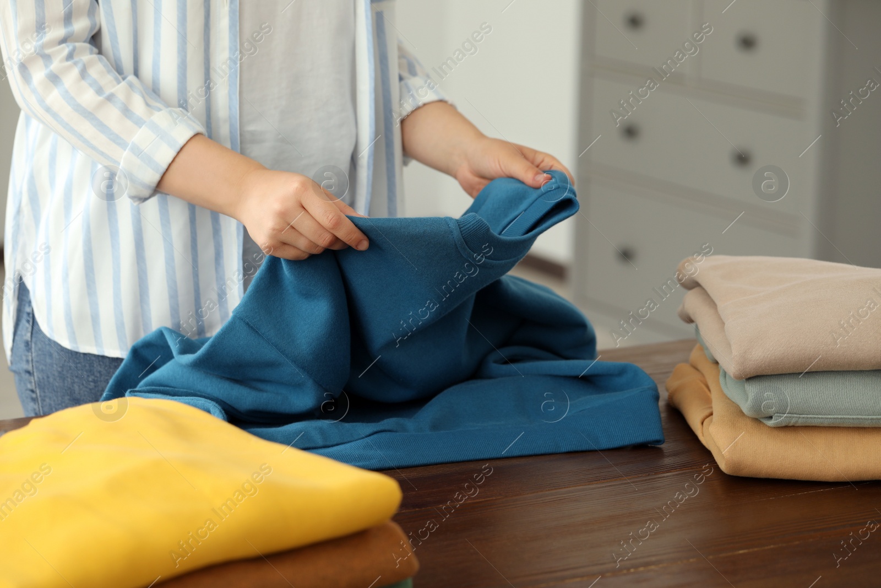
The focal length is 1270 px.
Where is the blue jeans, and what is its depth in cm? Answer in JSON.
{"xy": [53, 367], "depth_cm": 133.2}
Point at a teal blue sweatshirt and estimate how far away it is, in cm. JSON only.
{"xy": [411, 348], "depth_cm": 115.7}
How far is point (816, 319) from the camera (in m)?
1.09
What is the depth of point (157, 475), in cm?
90.8
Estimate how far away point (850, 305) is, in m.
1.10
